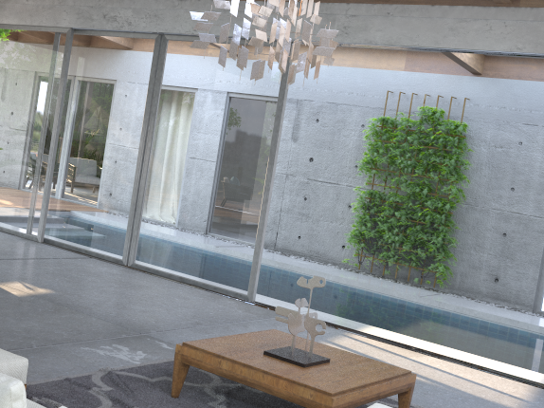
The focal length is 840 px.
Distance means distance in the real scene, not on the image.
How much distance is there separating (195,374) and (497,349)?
4.15m

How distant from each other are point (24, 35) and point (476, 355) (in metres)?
6.98

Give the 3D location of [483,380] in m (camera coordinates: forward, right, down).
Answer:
(6.96, 1.72, 1.44)

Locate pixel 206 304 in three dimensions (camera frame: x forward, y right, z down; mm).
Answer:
(8299, -652, 985)

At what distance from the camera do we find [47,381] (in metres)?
5.01

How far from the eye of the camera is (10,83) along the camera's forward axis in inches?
435

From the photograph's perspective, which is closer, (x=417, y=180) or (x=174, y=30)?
(x=174, y=30)

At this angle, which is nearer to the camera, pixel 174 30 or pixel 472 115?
pixel 174 30

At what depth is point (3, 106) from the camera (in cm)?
1111

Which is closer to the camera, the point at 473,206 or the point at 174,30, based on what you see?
the point at 174,30

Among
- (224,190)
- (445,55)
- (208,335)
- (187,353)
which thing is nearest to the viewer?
(187,353)

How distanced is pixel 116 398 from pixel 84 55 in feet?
21.2

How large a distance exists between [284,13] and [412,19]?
12.3ft

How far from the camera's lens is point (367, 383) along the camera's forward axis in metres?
4.84

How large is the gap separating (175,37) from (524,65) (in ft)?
16.4

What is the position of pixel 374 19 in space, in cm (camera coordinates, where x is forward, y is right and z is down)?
(797, 97, -175)

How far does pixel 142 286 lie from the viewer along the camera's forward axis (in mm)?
8715

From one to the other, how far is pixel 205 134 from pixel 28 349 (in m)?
4.10

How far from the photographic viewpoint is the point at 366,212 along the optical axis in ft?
41.0

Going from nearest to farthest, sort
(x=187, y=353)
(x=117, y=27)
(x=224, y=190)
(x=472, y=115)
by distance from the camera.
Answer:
(x=187, y=353)
(x=224, y=190)
(x=117, y=27)
(x=472, y=115)

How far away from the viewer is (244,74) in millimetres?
8983

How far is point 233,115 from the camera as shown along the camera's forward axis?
9.04 metres

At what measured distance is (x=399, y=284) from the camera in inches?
475
